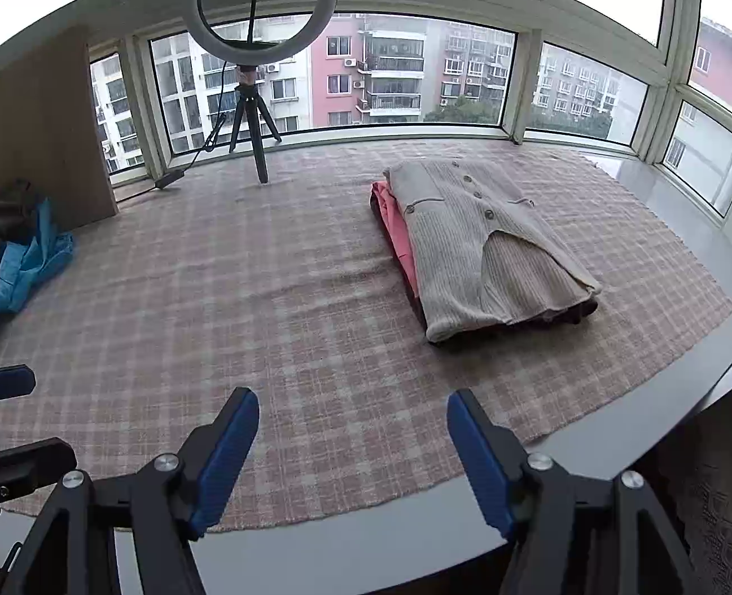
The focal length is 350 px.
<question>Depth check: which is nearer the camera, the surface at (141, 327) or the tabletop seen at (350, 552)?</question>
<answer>The tabletop seen at (350, 552)</answer>
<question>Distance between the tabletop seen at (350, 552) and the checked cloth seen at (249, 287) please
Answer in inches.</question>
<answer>13.0 inches</answer>
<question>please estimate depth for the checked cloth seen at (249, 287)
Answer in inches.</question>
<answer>17.0 inches</answer>
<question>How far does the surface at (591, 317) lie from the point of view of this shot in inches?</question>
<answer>16.8 inches</answer>
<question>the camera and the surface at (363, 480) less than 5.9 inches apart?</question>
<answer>Nope</answer>
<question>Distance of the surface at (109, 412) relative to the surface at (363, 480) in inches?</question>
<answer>11.3 inches</answer>
